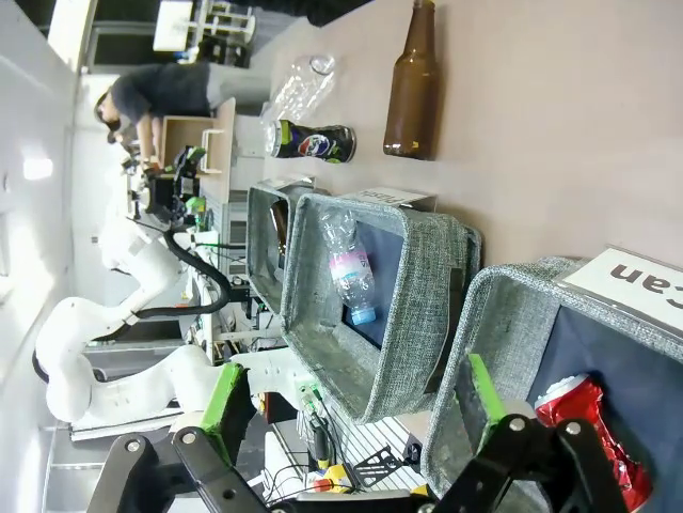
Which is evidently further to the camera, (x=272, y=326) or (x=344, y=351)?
(x=272, y=326)

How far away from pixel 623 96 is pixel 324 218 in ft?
1.43

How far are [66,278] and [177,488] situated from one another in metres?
5.17

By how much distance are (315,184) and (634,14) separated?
59.7 centimetres

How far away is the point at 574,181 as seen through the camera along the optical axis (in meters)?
0.28

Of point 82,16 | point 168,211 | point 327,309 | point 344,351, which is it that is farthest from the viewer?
point 82,16

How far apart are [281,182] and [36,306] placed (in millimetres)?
3792

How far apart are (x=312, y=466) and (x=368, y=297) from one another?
80.9 centimetres

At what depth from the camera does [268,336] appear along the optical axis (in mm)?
2664

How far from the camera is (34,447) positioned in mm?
2415

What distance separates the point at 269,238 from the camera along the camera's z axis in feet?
2.95

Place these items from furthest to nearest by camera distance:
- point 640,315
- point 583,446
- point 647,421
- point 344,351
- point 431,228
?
1. point 344,351
2. point 431,228
3. point 647,421
4. point 640,315
5. point 583,446

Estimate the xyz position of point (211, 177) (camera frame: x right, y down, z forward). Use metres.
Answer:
(-0.803, -0.533, 2.259)

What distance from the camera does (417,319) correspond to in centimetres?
34.1

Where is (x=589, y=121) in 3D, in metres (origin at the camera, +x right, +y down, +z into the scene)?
(0.201, -0.116, 0.256)

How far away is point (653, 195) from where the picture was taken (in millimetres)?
213

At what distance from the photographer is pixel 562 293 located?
209mm

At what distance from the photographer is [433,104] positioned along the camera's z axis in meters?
0.41

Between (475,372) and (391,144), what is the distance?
1.151 feet

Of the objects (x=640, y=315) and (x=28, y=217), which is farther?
(x=28, y=217)

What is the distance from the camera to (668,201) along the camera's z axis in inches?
7.98

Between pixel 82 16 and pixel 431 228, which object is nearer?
pixel 431 228

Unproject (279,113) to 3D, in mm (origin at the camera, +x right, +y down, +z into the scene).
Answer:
(-151, -360, 873)
